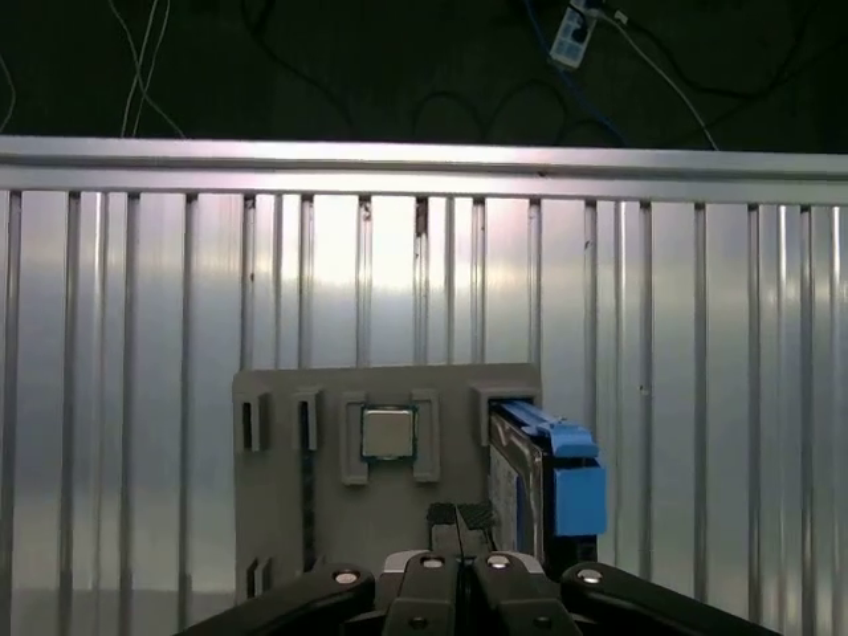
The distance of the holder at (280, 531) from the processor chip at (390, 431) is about 10.2 centimeters.
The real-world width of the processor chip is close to 3.4 centimeters.
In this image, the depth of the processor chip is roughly 34.1 centimeters.
